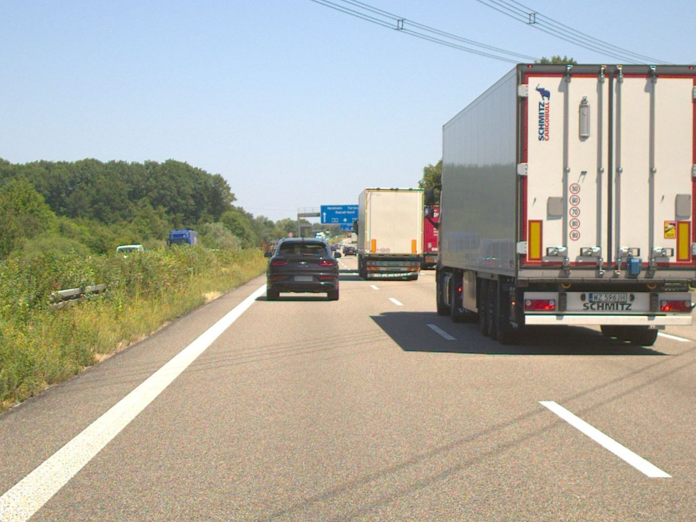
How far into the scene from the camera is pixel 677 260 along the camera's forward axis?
972 inches

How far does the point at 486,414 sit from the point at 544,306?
8.27 meters

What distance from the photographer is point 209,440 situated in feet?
47.4

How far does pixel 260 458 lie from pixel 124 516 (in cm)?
271

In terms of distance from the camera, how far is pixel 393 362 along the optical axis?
23809mm

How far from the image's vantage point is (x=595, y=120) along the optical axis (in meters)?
24.7

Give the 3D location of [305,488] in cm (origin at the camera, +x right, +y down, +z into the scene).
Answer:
(-27, 141, 1162)

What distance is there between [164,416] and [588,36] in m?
10.5

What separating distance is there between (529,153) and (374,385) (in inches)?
286

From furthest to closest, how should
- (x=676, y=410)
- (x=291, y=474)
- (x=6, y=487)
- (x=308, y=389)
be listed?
(x=308, y=389), (x=676, y=410), (x=291, y=474), (x=6, y=487)

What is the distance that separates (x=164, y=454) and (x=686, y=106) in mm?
13121

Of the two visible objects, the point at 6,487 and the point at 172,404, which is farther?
the point at 172,404

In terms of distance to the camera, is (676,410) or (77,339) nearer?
(676,410)

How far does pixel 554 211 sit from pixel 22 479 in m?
16.2

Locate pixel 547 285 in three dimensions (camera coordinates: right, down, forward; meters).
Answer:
(2.63, 0.33, 24.71)

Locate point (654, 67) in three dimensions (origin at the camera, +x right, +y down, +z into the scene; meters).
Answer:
(4.05, -2.53, 24.77)

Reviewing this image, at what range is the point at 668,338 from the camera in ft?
90.2

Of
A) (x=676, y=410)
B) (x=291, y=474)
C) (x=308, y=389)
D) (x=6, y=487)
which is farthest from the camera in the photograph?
(x=308, y=389)

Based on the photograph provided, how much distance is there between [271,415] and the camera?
648 inches

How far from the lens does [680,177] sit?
24.8 m

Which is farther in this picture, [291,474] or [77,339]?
[77,339]

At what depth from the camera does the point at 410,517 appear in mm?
10453

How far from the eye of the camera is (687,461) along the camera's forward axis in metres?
13.3
